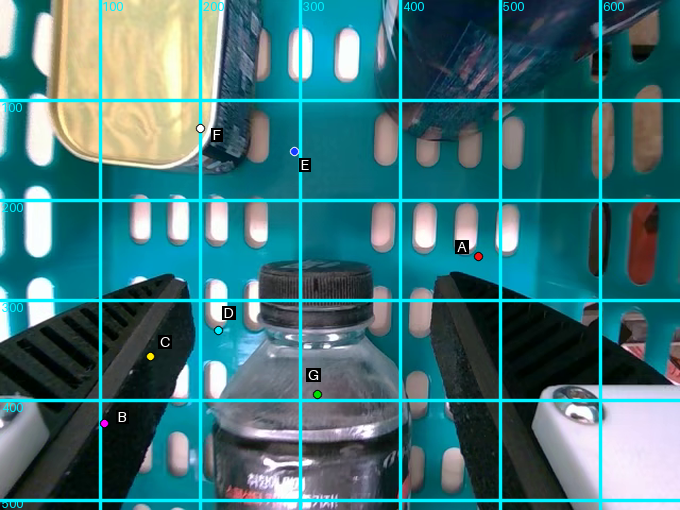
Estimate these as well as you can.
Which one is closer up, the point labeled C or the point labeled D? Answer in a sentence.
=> Measured from the camera, the closer of the point labeled C and the point labeled D is the point labeled C.
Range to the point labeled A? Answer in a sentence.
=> The point labeled A lies at roughly 18.3 cm from the camera.
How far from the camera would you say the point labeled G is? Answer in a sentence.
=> The point labeled G appears at a camera distance of 12.4 cm.
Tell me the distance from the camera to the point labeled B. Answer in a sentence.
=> The distance between the lens and the point labeled B is 7.1 cm.
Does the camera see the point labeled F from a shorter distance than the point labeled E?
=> Yes
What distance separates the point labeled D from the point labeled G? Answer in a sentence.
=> The actual distance between the point labeled D and the point labeled G is close to 8.3 cm.
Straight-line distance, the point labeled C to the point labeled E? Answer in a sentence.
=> distance from the point labeled C to the point labeled E is roughly 11.7 cm
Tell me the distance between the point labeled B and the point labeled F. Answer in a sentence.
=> Between the point labeled B and the point labeled F, the distance is 9.5 cm.
